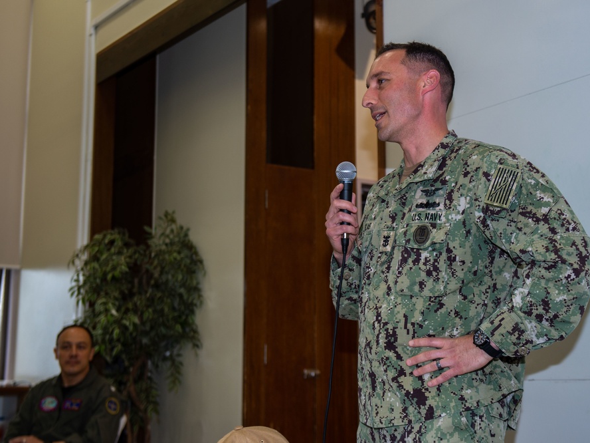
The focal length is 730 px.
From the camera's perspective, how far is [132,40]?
17.6 ft

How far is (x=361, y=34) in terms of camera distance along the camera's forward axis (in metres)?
5.65

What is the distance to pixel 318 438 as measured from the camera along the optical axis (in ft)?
16.1

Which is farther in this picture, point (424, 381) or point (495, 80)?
point (495, 80)

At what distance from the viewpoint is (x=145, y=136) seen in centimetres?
626

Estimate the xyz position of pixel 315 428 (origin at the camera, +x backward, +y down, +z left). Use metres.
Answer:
(-4.90, 1.39, -0.14)

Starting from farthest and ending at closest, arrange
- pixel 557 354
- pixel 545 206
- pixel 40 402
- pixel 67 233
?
pixel 67 233 → pixel 40 402 → pixel 557 354 → pixel 545 206

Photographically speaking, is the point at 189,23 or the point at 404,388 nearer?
the point at 404,388

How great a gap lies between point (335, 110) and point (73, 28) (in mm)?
2533

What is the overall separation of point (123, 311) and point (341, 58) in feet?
8.02

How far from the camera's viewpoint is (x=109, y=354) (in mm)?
4958

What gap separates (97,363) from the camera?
541cm

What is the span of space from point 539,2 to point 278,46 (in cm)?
309

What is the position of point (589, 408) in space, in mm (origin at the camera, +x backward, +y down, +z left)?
(-2015, 516, -813)

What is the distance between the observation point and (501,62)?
240 cm

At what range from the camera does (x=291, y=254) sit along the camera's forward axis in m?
4.98

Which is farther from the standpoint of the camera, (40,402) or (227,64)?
(227,64)

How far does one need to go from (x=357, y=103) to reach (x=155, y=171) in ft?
6.04

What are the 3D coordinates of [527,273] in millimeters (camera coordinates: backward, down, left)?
(-1555, 111, -495)

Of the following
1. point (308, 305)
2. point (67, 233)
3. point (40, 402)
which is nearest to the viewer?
point (40, 402)

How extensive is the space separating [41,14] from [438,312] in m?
6.22

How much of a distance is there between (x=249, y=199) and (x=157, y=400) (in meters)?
1.80

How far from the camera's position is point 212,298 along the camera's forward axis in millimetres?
5116
